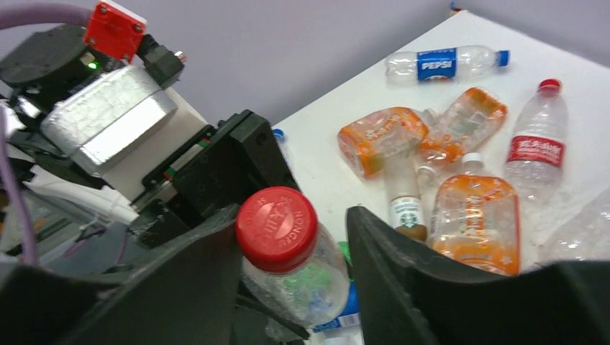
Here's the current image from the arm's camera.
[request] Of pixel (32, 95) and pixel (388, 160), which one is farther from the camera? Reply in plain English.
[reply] Pixel (388, 160) lies farther out.
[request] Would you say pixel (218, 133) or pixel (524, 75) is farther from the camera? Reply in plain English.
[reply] Pixel (524, 75) is more distant.
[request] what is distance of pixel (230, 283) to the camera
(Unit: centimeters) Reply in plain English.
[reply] That's 11.9 cm.
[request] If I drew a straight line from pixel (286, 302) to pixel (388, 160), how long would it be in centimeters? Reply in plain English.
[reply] Just about 41.2 cm.
